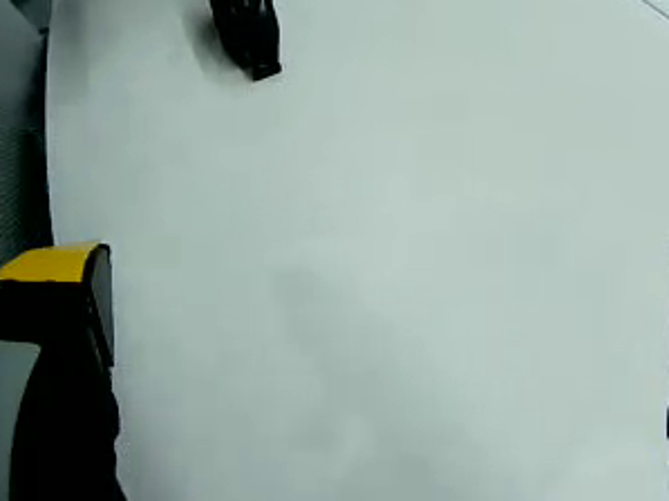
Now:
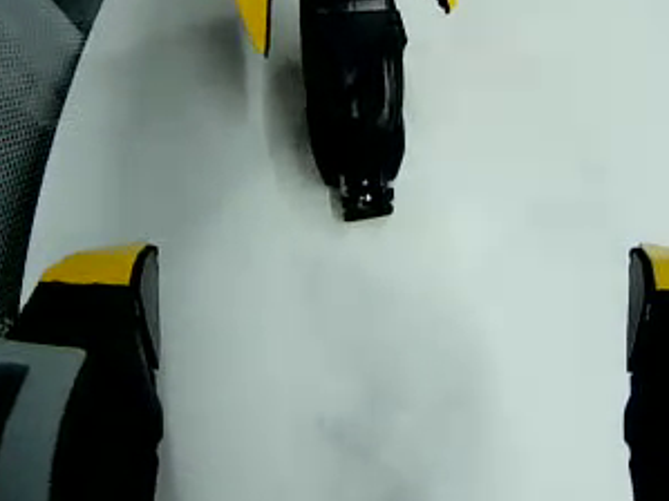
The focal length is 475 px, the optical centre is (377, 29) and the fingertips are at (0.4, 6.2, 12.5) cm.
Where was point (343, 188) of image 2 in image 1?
[248, 61]
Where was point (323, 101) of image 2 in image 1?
[228, 3]
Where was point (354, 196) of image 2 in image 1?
[256, 62]
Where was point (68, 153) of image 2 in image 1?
[59, 119]
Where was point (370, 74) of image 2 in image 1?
out of view
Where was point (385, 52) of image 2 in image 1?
out of view
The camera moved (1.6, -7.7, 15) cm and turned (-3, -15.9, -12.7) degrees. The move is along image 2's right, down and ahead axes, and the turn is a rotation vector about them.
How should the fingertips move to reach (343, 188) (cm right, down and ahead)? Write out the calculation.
Match in image 1: (248, 61)
Lens distortion: small
Corrected for the turn = (248, 61) rotated by (3, 15.9, 12.7) degrees = (381, 22)
Parallax in y = 22 - 188 = -166 px
Pixels from centre = 22 - 29 = -7 px
Depth = (focal length × move down - pixels from centre × move ahead) / parallax = (475 × (-7.7) - (-7) × 15) / (-166) = (-3657.5 - (-105)) / (-166) = -3552.5 / (-166) = 21.4 cm
Right of the camera ≈ -1.6 cm
Down from the camera ≈ 7.5 cm
Offset = (right, down, depth) - fingertips = (-1.6, 7.5, 21.4) - (0.4, 6.2, 12.5) = (-2.0, 1.3, 8.9) cm
Between the fingers? no
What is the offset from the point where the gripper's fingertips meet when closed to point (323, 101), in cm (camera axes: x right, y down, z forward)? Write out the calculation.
Match in image 1: (228, 3)
Lens distortion: small
Corrected for the turn = (228, 3) rotated by (3, 15.9, 12.7) degrees = (375, -37)
Parallax in y = -37 - 101 = -138 px
Pixels from centre = -37 - 29 = -66 px
Depth = (focal length × move down - pixels from centre × move ahead) / parallax = (475 × (-7.7) - (-66) × 15) / (-138) = (-3657.5 - (-990)) / (-138) = -2667.5 / (-138) = 19.3 cm
Right of the camera = (x - centre x) × depth / focal length = (323 - 377) × 19.3 / 475 = -2.2 cm
Down from the camera = (y - centre y) × depth / focal length = (101 - 29) × 19.3 / 475 = 2.9 cm
Offset = (right, down, depth) - fingertips = (-2.2, 2.9, 19.3) - (0.4, 6.2, 12.5) = (-2.6, -3.3, 6.8) cm
Between the fingers? no
